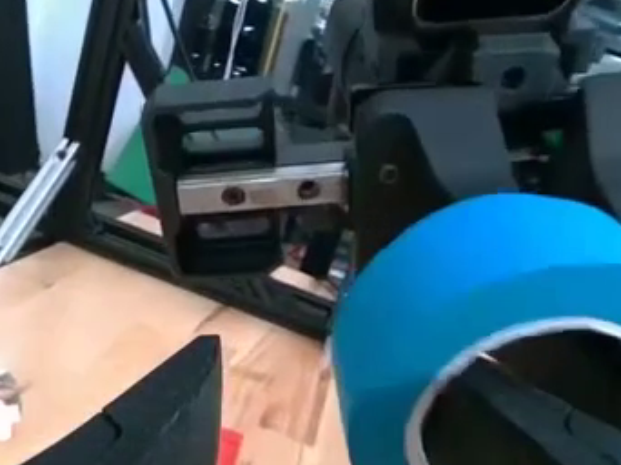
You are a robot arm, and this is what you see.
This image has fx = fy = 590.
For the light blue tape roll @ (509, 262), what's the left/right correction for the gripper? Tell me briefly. Around 2.4 cm to the right.
